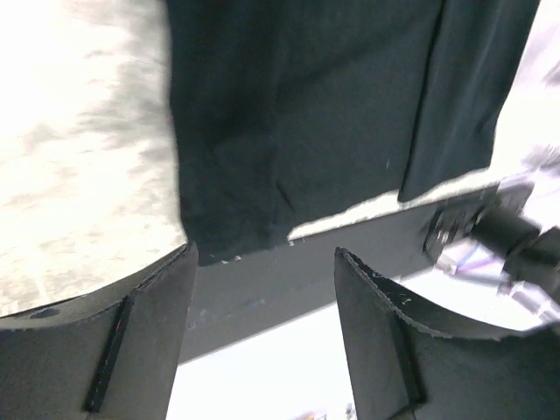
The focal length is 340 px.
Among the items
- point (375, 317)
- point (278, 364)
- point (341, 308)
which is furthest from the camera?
point (278, 364)

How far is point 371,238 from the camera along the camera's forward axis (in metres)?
0.373

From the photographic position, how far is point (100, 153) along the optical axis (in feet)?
0.635

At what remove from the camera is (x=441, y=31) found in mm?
255

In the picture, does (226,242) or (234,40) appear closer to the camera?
(234,40)

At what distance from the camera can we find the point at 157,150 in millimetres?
208

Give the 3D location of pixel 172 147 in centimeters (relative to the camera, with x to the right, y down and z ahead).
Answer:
(-6.6, -4.0, 21.2)

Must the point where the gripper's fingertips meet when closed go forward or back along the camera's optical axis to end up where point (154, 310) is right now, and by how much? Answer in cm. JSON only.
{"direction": "back", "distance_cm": 4.9}

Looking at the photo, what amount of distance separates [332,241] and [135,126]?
0.216 m

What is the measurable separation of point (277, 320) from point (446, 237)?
0.804 feet

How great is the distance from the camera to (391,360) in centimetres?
7.5

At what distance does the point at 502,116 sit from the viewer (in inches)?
14.34

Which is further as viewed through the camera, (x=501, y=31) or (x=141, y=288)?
(x=501, y=31)

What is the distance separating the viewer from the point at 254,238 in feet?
0.903

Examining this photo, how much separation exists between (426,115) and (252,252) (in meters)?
0.190

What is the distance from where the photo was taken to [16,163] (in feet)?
0.580

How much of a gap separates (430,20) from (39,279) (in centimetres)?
32.4

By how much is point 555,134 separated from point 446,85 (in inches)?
10.67

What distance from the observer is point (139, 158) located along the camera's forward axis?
20.6 centimetres

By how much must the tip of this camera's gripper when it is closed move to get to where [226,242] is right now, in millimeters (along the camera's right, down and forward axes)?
(-35, 6, 116)

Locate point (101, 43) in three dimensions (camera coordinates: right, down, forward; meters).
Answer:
(-0.087, -0.082, 0.165)

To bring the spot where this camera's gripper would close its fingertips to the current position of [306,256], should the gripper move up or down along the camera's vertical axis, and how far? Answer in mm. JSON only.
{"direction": "down", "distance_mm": 26}

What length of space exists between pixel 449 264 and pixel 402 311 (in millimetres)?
487

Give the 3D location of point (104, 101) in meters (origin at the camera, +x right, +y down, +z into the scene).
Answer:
(-0.092, -0.059, 0.180)

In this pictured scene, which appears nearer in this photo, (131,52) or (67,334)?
(67,334)

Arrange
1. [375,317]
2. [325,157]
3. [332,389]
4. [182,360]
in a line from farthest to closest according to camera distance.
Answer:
[332,389] → [182,360] → [325,157] → [375,317]

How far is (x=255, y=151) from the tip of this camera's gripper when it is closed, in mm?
102
